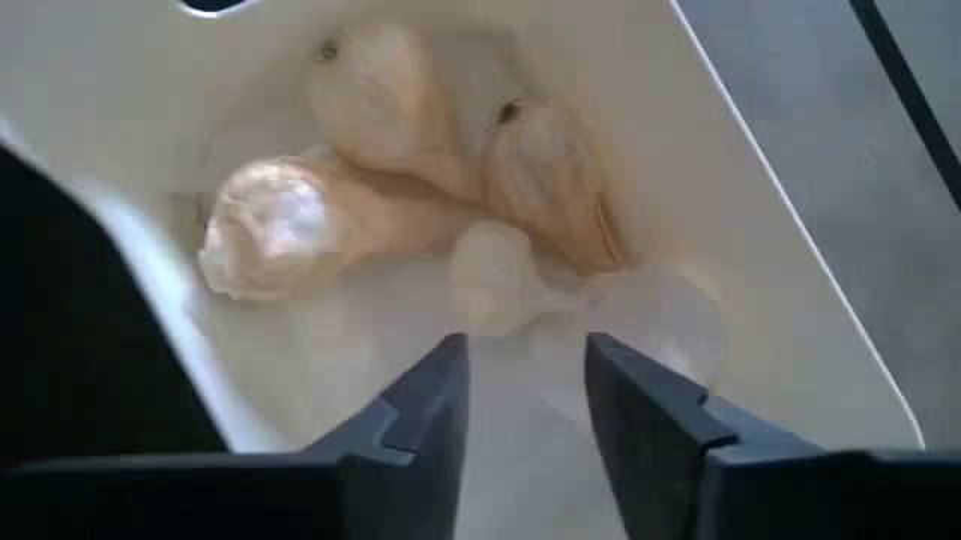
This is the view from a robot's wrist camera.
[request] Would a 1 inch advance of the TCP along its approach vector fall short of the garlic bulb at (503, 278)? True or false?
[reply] true
